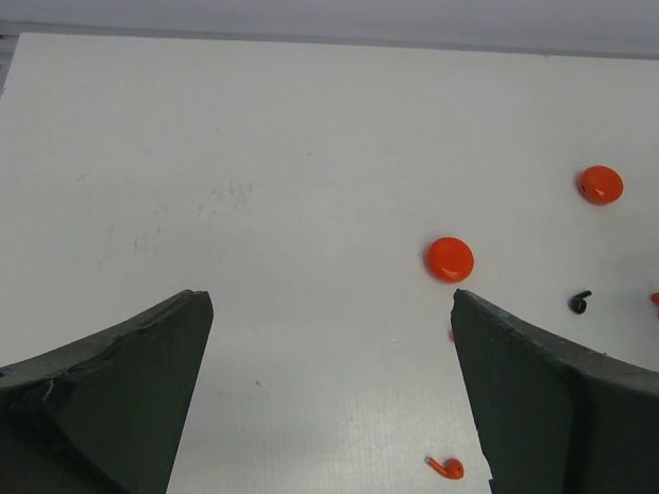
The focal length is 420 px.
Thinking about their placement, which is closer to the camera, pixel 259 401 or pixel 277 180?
pixel 259 401

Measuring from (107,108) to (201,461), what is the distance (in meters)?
0.39

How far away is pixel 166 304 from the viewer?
125mm

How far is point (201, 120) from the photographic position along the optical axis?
0.48m

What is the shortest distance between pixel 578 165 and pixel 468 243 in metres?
0.20

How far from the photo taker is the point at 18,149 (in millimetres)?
443

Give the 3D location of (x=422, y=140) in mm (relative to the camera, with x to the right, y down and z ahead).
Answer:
(113, -129, 506)

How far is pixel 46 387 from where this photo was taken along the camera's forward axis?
6.7 cm

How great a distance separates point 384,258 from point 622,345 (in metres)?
0.26

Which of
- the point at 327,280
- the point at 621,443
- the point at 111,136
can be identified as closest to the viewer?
the point at 621,443

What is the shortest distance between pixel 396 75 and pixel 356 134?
0.376 feet

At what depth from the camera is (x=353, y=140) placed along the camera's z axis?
0.49m

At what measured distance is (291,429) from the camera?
14.32 inches

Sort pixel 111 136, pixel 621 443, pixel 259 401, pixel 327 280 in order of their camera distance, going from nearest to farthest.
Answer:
pixel 621 443 < pixel 259 401 < pixel 327 280 < pixel 111 136

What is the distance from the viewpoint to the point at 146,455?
0.10 m

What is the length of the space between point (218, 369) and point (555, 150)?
0.47 metres

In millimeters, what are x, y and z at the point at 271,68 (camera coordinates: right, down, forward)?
(-73, -226, 526)

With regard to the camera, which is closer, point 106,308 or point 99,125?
point 106,308

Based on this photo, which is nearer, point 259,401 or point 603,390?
point 603,390

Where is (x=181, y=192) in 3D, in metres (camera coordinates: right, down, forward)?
(-0.158, -0.058, 0.443)

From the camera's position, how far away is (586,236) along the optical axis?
47.7cm

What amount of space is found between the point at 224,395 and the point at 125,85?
1.239ft

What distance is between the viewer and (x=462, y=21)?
0.56 metres
